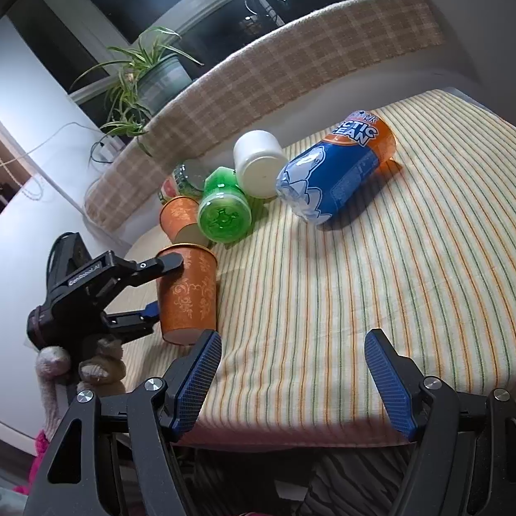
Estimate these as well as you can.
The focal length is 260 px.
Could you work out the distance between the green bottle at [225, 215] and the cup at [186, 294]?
11.1 cm
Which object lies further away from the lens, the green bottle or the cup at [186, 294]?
the green bottle
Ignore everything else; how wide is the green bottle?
6.0 cm
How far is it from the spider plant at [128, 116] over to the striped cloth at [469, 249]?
56.4 cm
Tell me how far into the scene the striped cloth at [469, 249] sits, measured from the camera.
15.4 cm
